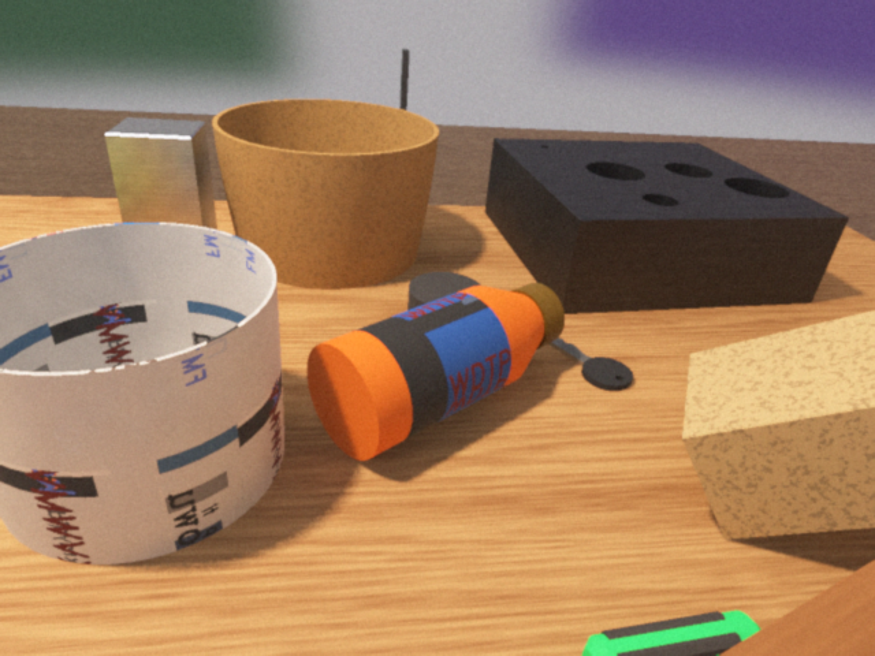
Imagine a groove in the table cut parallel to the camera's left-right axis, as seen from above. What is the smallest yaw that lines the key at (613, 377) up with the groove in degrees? Roughly 61 deg.
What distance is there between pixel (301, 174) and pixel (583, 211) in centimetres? Roughly 14.6 cm.
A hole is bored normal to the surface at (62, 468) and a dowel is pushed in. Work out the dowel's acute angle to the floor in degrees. Roughly 1 deg.
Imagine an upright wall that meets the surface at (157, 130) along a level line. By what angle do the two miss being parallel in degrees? Roughly 88 deg.
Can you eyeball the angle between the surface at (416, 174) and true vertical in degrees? Roughly 4 deg.
